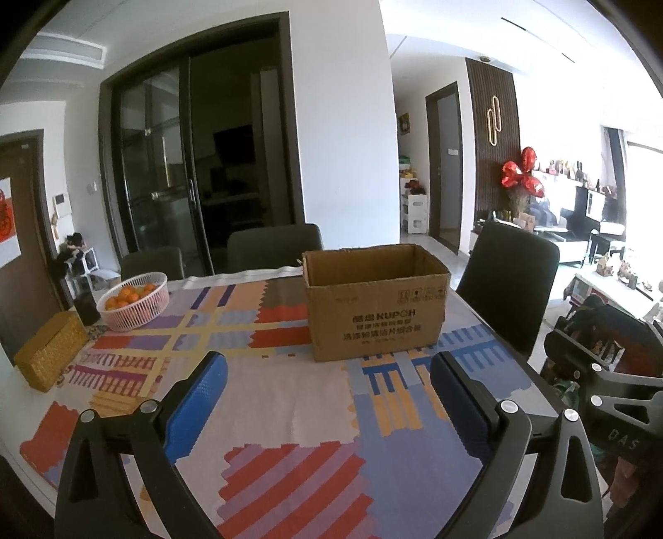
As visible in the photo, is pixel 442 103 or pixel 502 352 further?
pixel 442 103

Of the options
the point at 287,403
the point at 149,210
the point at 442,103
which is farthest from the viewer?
the point at 442,103

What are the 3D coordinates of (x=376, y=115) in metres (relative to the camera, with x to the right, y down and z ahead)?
(0.283, -0.990, 1.264)

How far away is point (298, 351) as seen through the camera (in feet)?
1.50

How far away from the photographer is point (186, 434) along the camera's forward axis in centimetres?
6.6

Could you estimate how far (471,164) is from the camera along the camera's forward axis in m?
2.15

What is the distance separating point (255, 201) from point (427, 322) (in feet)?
5.45

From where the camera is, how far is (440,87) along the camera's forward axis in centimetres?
226.0

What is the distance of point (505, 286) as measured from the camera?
719mm

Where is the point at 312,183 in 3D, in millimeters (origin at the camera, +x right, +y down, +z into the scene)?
(-96, -583, 1430)

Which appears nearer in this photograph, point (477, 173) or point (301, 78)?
point (301, 78)

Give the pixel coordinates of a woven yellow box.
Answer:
[52,350]

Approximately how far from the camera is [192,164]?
1406 mm

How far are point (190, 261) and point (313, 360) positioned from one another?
1.68 meters

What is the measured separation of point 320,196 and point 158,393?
134.6 cm

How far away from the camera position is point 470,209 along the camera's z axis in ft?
7.69

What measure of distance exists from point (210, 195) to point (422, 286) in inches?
70.26

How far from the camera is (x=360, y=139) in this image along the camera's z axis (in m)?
1.33
